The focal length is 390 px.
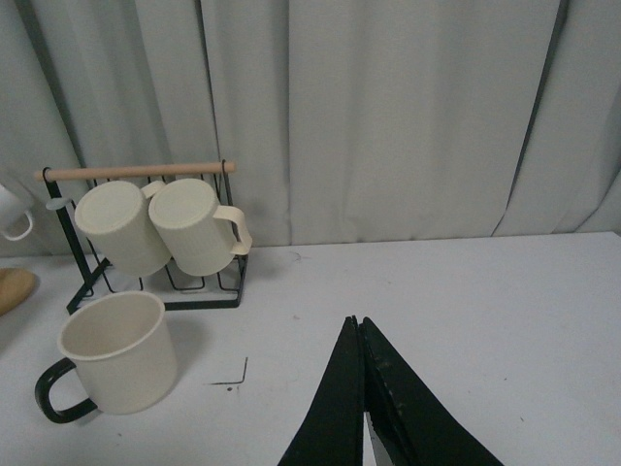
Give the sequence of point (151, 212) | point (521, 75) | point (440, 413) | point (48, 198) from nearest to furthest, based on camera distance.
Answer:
point (440, 413) → point (151, 212) → point (521, 75) → point (48, 198)

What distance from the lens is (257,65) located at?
47.2 centimetres

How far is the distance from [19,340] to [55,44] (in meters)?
0.367

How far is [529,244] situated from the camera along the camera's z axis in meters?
0.635

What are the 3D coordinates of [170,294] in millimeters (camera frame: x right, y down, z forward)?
(-196, 79, 536)

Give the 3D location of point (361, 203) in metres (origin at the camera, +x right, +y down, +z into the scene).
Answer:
(0.077, -0.053, 0.595)

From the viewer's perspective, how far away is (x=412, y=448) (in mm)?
61

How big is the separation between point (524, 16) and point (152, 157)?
0.497m

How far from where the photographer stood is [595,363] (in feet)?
1.382

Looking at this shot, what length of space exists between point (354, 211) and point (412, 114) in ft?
0.549

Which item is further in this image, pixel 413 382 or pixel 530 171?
pixel 530 171

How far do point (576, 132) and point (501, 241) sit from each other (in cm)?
19.6

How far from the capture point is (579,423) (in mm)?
361

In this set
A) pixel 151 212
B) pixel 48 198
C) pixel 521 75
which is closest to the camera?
pixel 151 212

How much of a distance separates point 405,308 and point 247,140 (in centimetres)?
30.7

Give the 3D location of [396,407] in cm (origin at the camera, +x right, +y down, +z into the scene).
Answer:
(1.5, 3.0, 6.8)

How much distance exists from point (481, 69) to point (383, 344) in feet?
1.647

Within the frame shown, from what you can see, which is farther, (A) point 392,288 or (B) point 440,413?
(A) point 392,288

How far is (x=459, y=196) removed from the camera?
59.2 cm

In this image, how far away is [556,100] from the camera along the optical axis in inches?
19.76

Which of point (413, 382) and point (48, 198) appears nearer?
point (413, 382)

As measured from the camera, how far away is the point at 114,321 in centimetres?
40.6

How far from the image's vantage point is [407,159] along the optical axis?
0.552 meters
